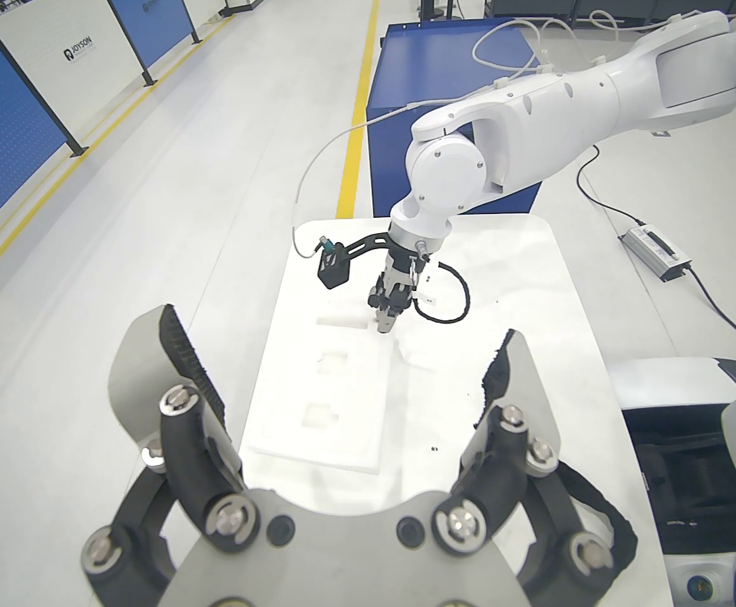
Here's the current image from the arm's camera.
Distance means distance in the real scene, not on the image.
the point at (253, 134) ↔ the point at (181, 237) distance ... 4 ft
the point at (400, 222) ↔ the point at (199, 21) distance ... 20 ft
the point at (389, 129) ↔ the point at (229, 72) distance ... 12 ft
the point at (389, 129) depth estimate ... 2 ft
additional distance the point at (199, 21) beyond the point at (181, 237) ... 8 ft
the point at (229, 72) distance from lens ... 11 ft
